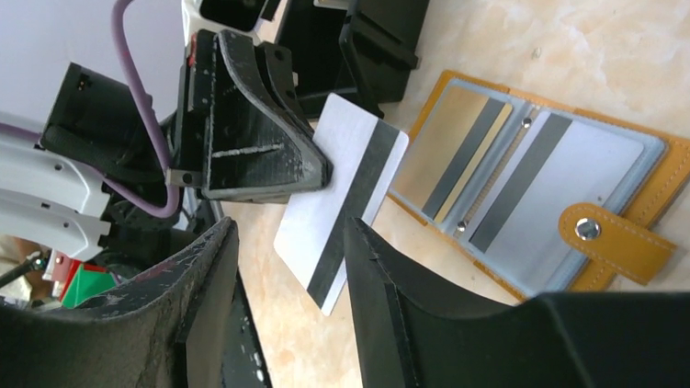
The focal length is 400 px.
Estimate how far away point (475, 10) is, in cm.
29.6
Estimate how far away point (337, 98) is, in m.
0.181
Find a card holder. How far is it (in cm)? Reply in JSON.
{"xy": [621, 245], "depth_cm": 16.7}
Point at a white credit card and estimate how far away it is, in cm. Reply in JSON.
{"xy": [337, 181], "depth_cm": 17.4}
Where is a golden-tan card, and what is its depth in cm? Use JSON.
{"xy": [446, 140], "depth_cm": 27.0}
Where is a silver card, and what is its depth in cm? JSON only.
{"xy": [571, 181], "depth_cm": 20.0}
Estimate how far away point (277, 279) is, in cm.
40.0
